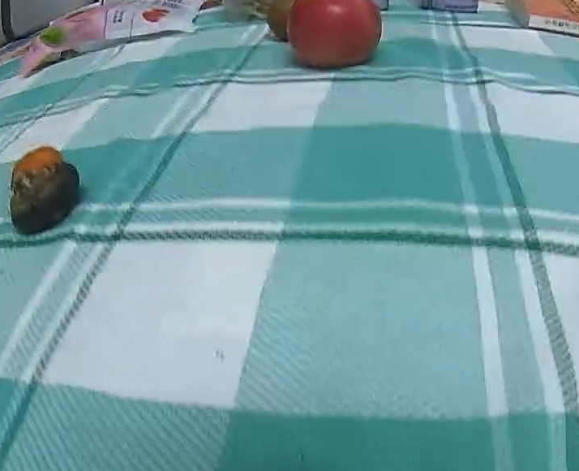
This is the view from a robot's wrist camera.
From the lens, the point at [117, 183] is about 25.6 cm away.
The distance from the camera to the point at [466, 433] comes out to 12.0 cm.
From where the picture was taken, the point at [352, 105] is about 29.0 cm away.
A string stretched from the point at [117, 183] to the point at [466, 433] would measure 21.2 cm.
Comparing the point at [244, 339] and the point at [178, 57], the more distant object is the point at [178, 57].
